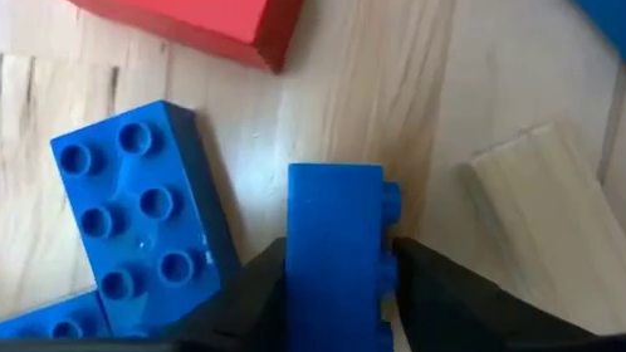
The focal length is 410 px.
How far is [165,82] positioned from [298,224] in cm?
6.5

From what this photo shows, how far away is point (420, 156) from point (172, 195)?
6.6 cm

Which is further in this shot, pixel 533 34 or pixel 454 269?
pixel 533 34

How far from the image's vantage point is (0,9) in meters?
0.120

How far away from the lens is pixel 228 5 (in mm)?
86

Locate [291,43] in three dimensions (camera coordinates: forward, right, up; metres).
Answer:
(0.115, -0.006, 0.037)

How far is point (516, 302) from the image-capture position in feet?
0.227

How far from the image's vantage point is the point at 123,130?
97 millimetres

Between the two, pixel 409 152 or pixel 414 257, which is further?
pixel 409 152

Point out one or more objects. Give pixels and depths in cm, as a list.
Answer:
- blue brick [334, 286]: 8.2 cm

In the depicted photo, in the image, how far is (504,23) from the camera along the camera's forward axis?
0.363 feet

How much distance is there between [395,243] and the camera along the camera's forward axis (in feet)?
0.342

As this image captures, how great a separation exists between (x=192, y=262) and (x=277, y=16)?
2.40 inches

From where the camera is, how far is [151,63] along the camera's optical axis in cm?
11.8

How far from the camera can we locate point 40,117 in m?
0.120

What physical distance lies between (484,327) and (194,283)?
6.6cm

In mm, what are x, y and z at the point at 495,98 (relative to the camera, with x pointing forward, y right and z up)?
(111, 49, 21)
